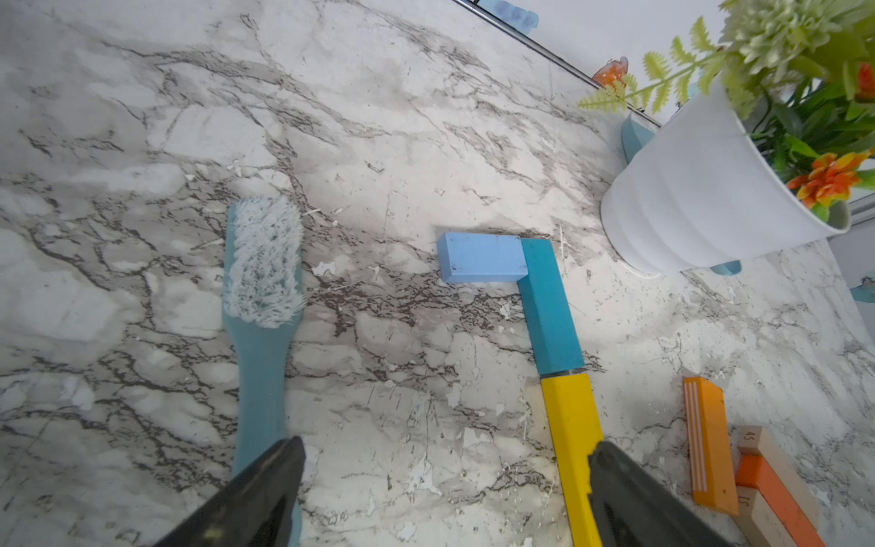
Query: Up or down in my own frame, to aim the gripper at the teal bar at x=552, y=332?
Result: In the gripper's frame, the vertical direction toward the teal bar at x=552, y=332 is down.
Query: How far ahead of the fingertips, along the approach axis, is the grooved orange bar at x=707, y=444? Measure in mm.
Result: The grooved orange bar at x=707, y=444: 90 mm.
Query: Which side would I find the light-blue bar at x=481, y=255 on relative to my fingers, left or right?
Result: Right for the light-blue bar at x=481, y=255.
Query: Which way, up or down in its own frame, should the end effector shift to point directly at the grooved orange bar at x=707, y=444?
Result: It's down in the gripper's frame.
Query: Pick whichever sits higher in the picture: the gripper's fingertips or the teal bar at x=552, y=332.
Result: The teal bar at x=552, y=332 is higher in the picture.
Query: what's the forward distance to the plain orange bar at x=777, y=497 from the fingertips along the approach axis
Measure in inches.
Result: 3.2 in or so.
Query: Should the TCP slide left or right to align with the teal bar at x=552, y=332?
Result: Right, I think.
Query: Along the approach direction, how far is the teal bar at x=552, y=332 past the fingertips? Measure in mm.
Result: 107 mm along the approach axis.
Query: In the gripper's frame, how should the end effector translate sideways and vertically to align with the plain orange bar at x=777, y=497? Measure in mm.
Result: Move 267 mm to the right and 167 mm down.
